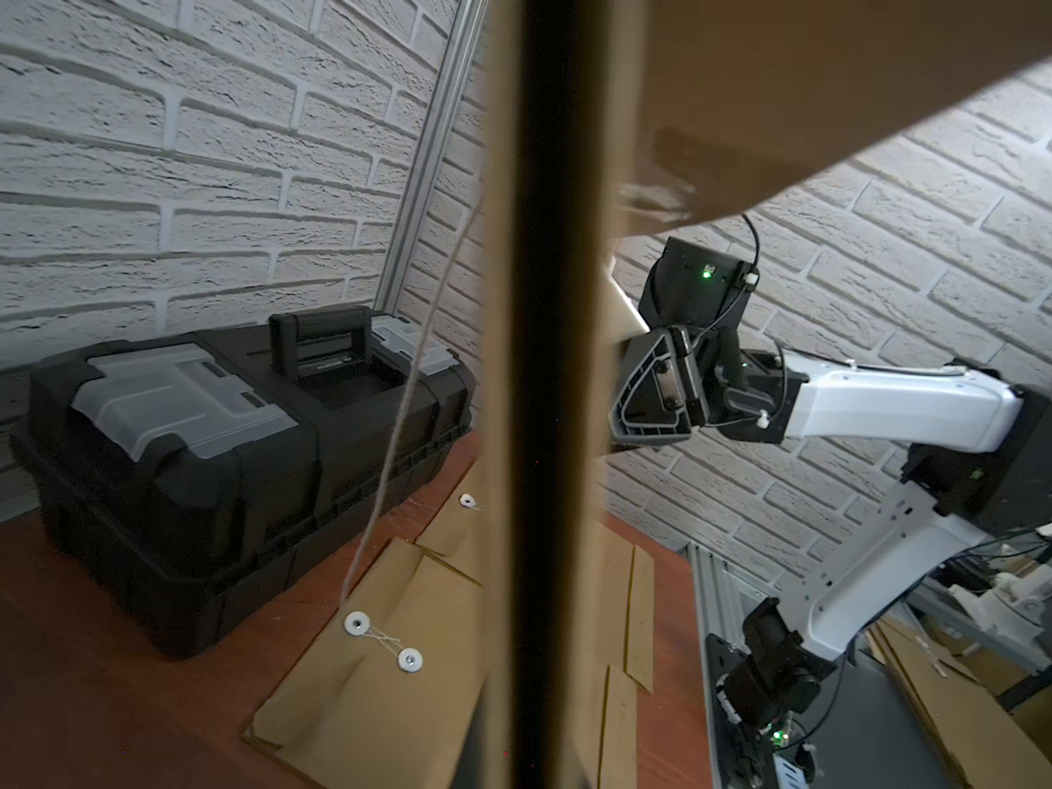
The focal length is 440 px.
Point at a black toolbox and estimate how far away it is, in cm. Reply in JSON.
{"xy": [199, 448], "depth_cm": 30.7}
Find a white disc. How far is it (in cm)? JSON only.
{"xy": [409, 659], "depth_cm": 43.6}
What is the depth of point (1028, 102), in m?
0.529
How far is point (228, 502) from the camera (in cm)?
30.0
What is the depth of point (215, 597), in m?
0.326
